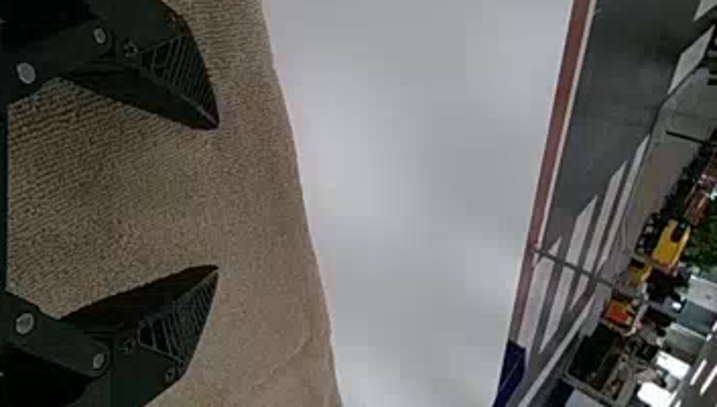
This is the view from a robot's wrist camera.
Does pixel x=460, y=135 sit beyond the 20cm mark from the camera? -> yes
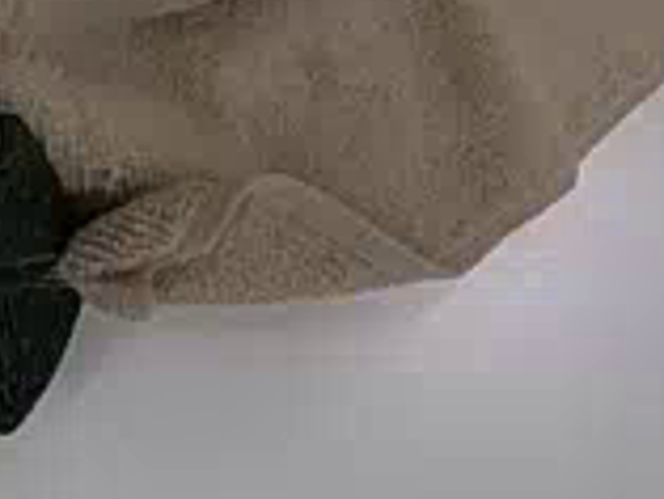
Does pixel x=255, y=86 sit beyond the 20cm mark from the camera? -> yes
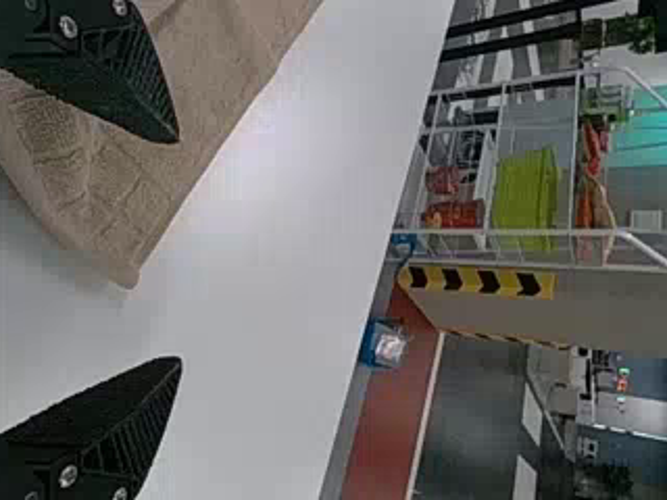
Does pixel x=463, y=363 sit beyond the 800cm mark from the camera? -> no
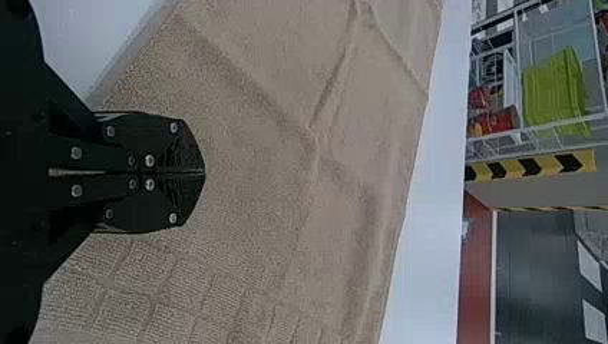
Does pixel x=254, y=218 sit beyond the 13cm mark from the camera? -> yes
